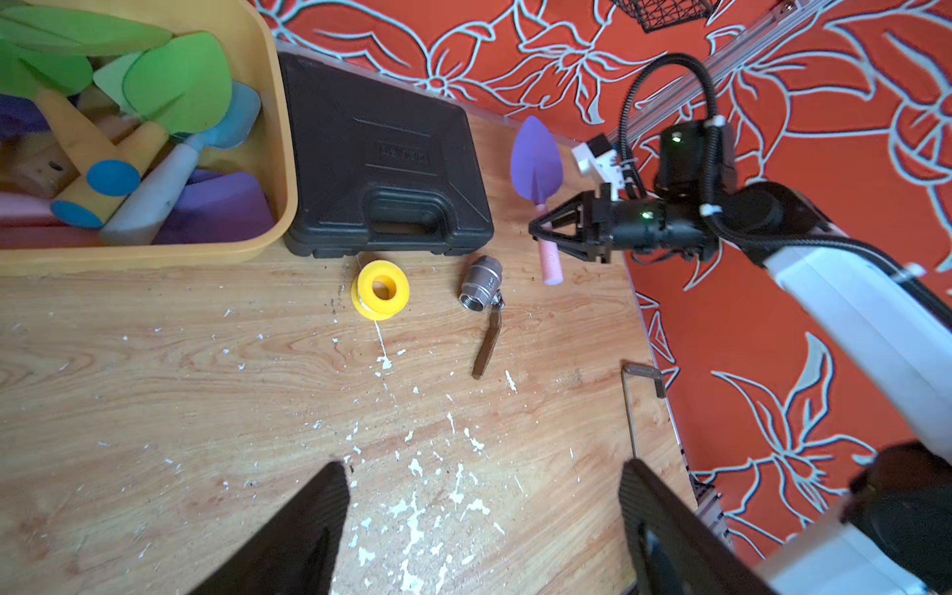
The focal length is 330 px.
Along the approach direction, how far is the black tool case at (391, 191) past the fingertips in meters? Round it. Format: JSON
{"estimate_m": 0.30}
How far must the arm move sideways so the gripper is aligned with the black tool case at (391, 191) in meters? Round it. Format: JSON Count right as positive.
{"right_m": -0.09}
